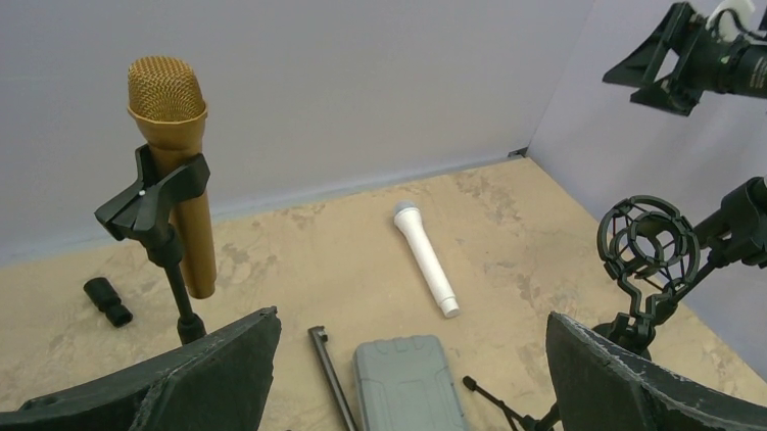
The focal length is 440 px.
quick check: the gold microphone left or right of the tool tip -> left
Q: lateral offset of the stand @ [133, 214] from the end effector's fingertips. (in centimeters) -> left by 20
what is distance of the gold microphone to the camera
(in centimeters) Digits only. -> 29
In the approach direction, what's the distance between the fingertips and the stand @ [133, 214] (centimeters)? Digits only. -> 14
